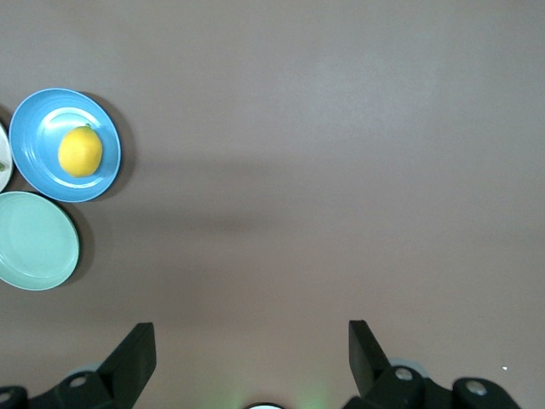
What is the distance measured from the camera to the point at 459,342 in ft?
2.16

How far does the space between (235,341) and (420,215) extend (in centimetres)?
44.8

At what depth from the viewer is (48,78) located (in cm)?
58.1

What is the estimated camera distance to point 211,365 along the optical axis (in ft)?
2.32

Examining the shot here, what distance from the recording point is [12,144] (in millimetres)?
585

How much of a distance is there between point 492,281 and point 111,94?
78.6 cm

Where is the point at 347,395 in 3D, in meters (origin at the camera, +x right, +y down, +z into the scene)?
(0.158, 0.410, 0.706)

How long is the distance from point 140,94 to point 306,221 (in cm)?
37.5

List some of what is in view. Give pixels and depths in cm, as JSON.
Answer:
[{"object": "lemon", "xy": [81, 151], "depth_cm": 53.7}]

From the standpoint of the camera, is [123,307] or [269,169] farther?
[123,307]

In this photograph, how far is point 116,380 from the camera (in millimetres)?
114

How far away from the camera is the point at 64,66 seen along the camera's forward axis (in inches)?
22.59

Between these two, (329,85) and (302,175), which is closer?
(329,85)

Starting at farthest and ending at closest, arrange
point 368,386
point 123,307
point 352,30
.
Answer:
point 123,307
point 352,30
point 368,386

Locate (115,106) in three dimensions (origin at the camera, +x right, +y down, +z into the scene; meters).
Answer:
(-0.285, -0.177, 0.586)

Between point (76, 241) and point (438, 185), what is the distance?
68.8cm

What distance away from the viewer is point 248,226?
0.63m

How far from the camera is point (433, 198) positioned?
0.59 meters
